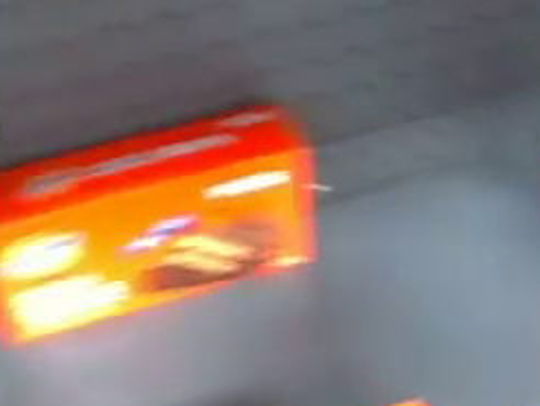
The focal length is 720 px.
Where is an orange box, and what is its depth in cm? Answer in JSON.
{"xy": [135, 222], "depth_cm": 36.8}
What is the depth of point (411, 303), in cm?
39.8
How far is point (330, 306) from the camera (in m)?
0.402
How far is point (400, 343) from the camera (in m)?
0.384
